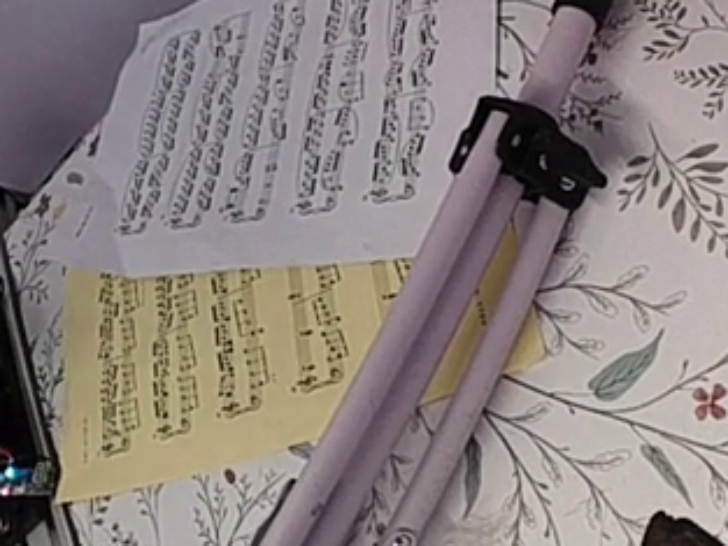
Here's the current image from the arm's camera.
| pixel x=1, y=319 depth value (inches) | 21 |
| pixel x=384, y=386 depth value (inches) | 11 |
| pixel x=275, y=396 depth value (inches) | 15 |
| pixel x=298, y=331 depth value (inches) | 15 |
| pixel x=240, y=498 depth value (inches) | 14 |
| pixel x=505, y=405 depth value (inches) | 12 |
